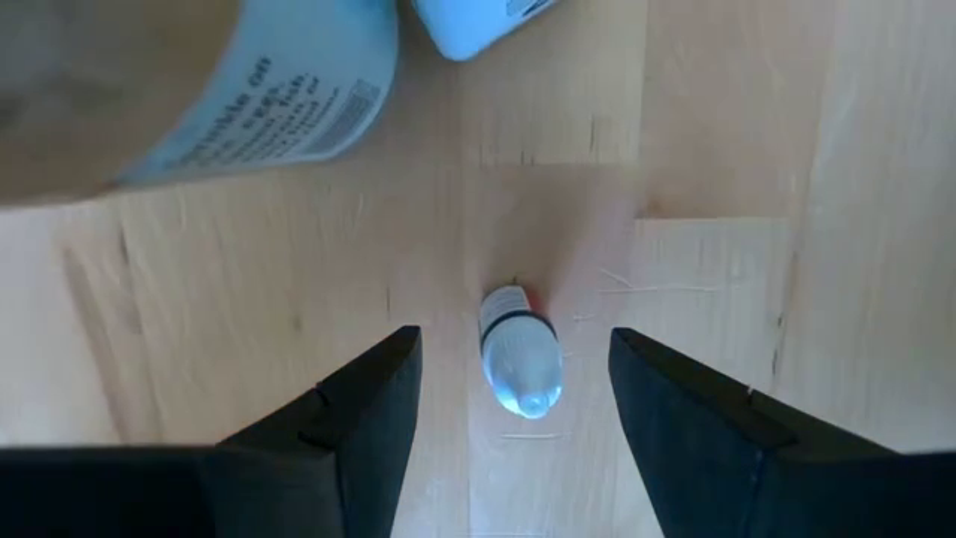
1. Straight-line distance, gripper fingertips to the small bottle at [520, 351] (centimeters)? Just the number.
0.5
